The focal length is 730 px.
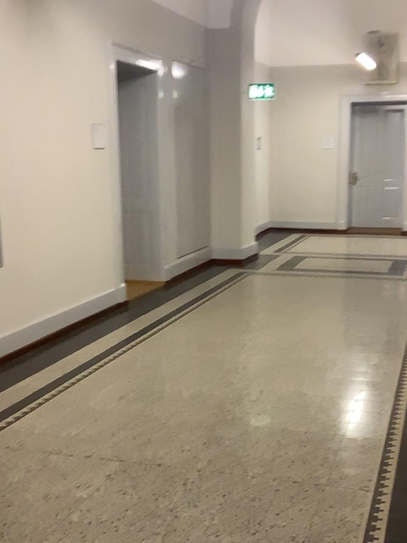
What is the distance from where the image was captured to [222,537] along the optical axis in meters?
2.85

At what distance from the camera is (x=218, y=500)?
3.16 meters

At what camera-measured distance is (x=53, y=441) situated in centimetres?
383

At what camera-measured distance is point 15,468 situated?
3519 mm

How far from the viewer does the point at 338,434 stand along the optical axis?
151 inches

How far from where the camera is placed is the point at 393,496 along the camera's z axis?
3155 mm

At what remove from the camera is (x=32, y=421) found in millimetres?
4112

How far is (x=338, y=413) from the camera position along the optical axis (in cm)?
412
